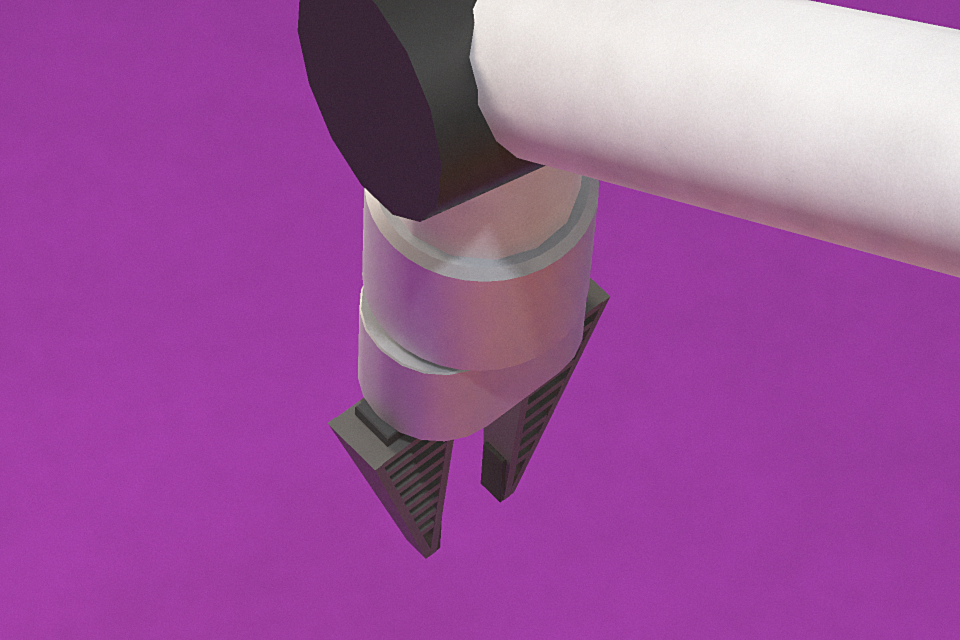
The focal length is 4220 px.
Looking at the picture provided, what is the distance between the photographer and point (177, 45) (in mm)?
2965

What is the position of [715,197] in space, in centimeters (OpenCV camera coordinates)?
(6.3, -3.3, 112.7)

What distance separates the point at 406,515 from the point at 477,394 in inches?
3.42

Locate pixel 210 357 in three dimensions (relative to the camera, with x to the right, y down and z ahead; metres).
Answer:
(-0.173, 0.024, 2.702)

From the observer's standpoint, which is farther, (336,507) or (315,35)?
(336,507)

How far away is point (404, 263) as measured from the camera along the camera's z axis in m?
1.299

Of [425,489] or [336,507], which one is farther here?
[336,507]

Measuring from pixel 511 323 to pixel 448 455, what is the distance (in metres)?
0.110

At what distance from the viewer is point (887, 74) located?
1.061 metres

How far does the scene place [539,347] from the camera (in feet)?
4.377

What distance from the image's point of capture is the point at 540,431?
1462 millimetres

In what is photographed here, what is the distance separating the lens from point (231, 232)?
9.185 feet

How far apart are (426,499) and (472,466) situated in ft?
3.853

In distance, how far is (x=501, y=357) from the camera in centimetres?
132.9

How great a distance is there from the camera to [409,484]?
1406 mm

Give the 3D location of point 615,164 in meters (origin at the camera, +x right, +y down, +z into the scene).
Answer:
(0.037, -0.043, 1.162)

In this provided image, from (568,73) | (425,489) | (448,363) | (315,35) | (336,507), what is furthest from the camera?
(336,507)

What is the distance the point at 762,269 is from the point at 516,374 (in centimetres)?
138.7

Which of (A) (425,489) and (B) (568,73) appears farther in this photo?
(A) (425,489)

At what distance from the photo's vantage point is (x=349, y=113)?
4.102ft

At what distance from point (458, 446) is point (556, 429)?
62 mm

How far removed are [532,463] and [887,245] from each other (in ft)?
5.065

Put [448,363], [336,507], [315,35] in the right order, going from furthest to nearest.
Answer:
[336,507] → [448,363] → [315,35]
